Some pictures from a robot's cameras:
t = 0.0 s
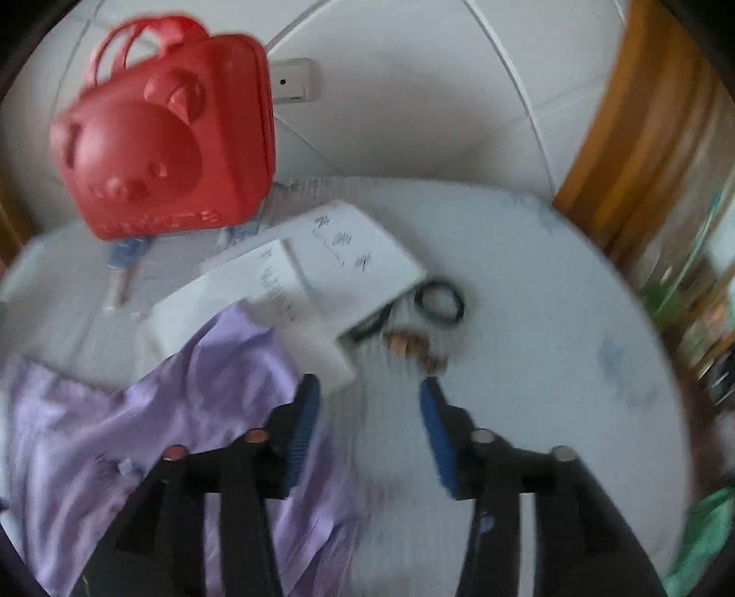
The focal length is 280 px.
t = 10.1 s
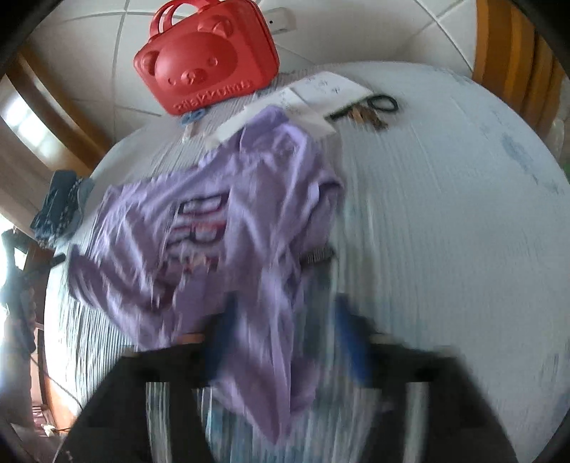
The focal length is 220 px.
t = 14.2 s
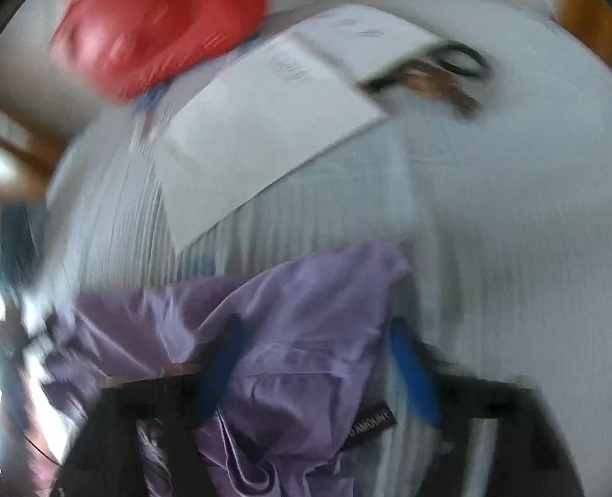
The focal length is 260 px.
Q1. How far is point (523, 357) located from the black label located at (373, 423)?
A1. 9.5 cm

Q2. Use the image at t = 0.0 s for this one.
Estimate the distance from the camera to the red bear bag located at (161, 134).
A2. 17.6 cm

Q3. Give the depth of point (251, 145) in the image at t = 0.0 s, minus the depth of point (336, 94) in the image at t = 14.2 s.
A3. 7.3 cm

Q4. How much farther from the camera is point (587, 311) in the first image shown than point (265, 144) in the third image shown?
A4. 10.6 cm

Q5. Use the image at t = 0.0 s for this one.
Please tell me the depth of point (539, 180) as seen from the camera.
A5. 52.3 cm

